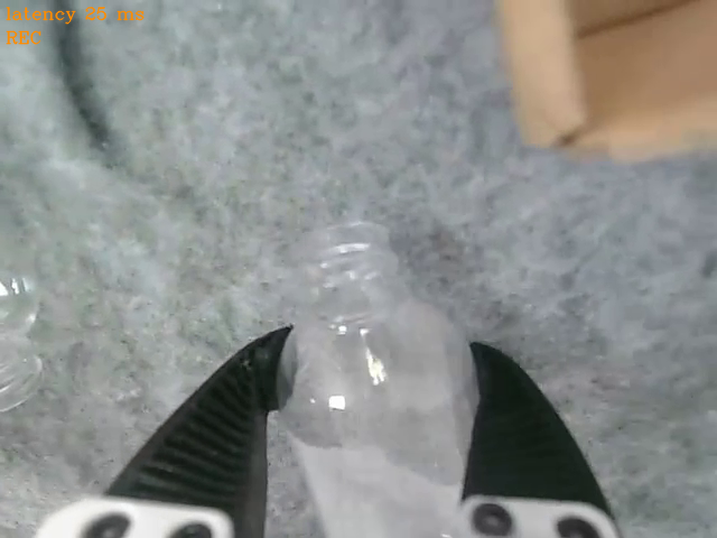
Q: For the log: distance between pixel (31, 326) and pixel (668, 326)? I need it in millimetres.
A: about 175 mm
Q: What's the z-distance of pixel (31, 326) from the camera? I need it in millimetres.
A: about 155 mm
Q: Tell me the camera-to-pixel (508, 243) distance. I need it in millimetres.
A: about 111 mm
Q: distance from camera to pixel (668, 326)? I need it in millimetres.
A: about 112 mm
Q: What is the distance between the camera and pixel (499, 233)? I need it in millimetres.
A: about 111 mm
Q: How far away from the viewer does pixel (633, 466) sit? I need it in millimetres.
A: about 129 mm
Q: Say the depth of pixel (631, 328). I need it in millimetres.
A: about 113 mm
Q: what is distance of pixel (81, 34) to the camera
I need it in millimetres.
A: about 111 mm
